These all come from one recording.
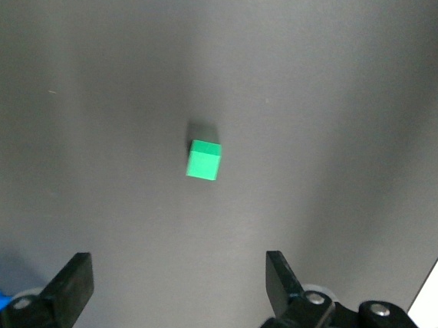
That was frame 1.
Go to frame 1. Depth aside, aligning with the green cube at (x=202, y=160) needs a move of 1.5 cm to the right and 4.2 cm up.
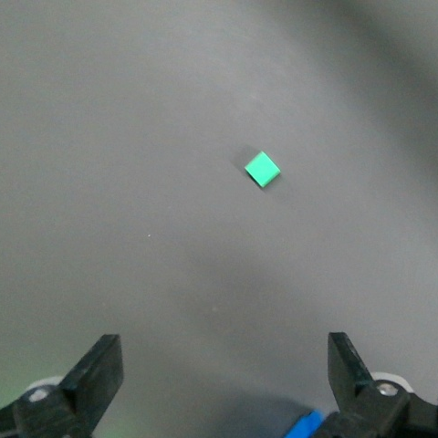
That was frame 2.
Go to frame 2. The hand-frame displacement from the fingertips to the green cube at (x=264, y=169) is 3.3 cm to the right, 10.9 cm up and 36.7 cm forward.
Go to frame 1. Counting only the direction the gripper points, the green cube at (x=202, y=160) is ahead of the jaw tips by 20.8 cm.
